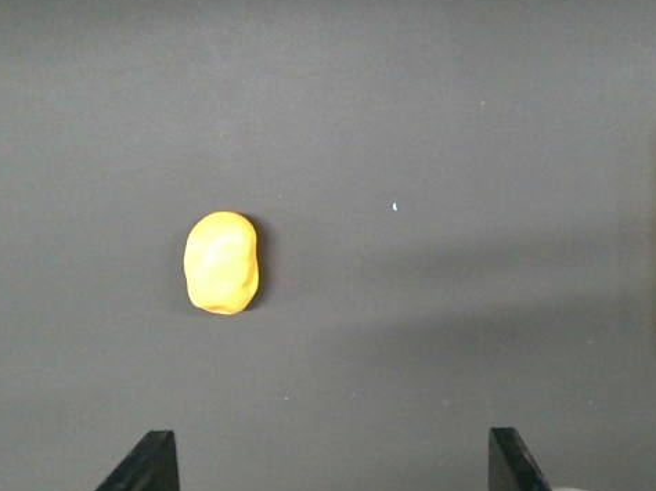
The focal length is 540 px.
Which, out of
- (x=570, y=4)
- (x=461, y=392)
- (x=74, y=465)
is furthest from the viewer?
(x=74, y=465)

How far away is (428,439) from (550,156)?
30.4 centimetres

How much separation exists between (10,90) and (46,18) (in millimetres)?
72

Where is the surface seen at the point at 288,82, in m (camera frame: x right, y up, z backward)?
(-0.034, 0.146, -0.487)

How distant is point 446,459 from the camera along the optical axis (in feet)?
1.78

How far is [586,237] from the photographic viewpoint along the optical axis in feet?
1.62

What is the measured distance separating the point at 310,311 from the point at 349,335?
45 mm

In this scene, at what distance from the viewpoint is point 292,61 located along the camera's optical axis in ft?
1.59

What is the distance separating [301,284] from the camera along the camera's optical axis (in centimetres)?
51.9

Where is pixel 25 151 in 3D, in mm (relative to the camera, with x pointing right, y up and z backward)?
(-276, 86, -512)

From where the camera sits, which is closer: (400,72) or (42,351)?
(400,72)

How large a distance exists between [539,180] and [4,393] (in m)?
0.57

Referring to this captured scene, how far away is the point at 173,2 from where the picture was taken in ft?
1.58

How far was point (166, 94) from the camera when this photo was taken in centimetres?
49.6

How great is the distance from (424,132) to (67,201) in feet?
1.11

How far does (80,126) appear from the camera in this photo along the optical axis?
0.51m

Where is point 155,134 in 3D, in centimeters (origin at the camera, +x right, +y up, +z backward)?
(-15.6, 10.0, -50.3)

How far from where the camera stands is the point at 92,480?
0.57m

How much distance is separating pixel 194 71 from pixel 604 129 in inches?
14.73

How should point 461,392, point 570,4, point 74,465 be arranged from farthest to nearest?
1. point 74,465
2. point 461,392
3. point 570,4

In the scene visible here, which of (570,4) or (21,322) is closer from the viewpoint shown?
(570,4)

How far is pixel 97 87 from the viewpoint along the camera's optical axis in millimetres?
498

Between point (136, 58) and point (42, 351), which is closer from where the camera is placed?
point (136, 58)
